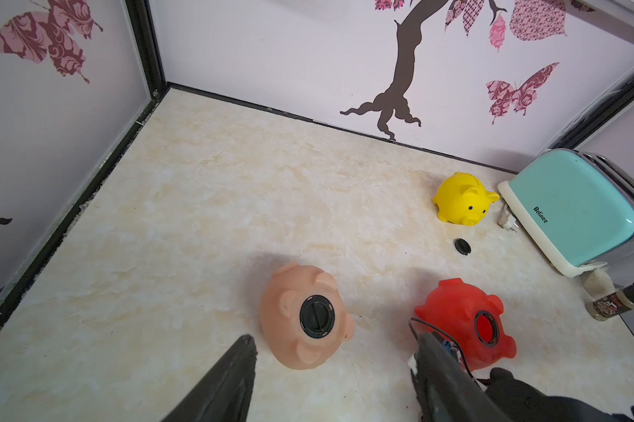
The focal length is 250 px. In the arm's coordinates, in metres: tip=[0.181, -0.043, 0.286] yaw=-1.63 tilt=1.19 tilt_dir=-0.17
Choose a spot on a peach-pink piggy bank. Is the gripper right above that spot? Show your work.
Peach-pink piggy bank: pixel (283, 303)
Spot straight below the gripper: (272, 406)
Error right in the picture ≈ -0.010 m, ignoring height (the point only appears right of the landing spot because of the viewpoint)
Error up in the picture ≈ 0.078 m
Picture right, in the arm's axes = (cos(yaw), sin(yaw)) = (cos(-1.63), sin(-1.63)) = (-0.059, -0.998)
Picture up, in the arm's axes = (-sin(yaw), cos(yaw)) = (0.998, -0.059)
Move = error right × picture right + error up × picture up = -0.010 × (-0.059, -0.998) + 0.078 × (0.998, -0.059) = (0.078, 0.005) m
New position = tip + move = (0.181, -0.043) + (0.078, 0.005) = (0.259, -0.038) m
Length of the move = √(0.078² + 0.005²) = 0.078 m
Lined up (within 0.02 m)? 0.078 ≥ 0.02, so no
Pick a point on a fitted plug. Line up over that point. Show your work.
Fitted plug: pixel (317, 317)
Spot straight below the gripper: (272, 406)
Error right in the picture ≈ 0.033 m
Error up in the picture ≈ 0.073 m
Picture right, in the arm's axes = (cos(yaw), sin(yaw)) = (cos(-1.63), sin(-1.63)) = (-0.059, -0.998)
Picture up, in the arm's axes = (-sin(yaw), cos(yaw)) = (0.998, -0.059)
Move = error right × picture right + error up × picture up = 0.033 × (-0.059, -0.998) + 0.073 × (0.998, -0.059) = (0.071, -0.037) m
New position = tip + move = (0.181, -0.043) + (0.071, -0.037) = (0.252, -0.080) m
Length of the move = √(0.071² + (-0.037)²) = 0.080 m
Lined up before moving (within 0.02 m)? 0.080 ≥ 0.02, so no
